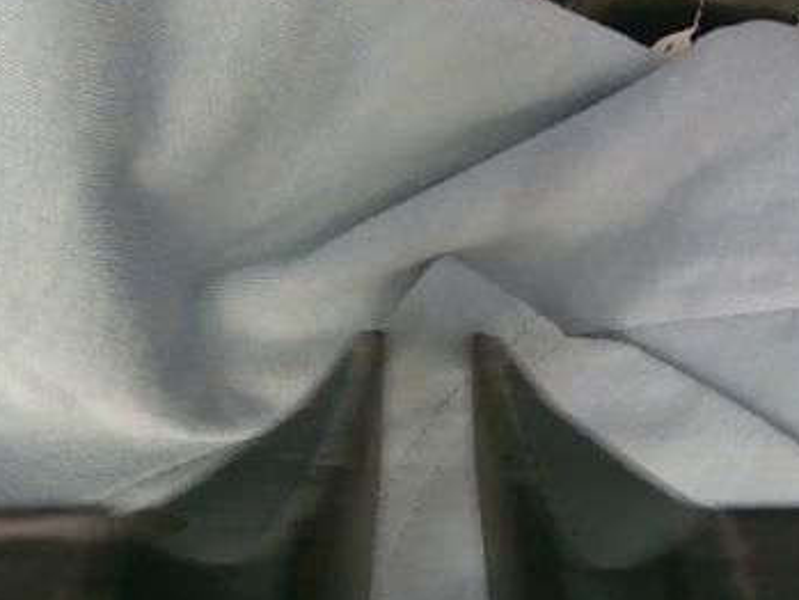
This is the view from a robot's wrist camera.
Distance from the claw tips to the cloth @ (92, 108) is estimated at 2.5 in.
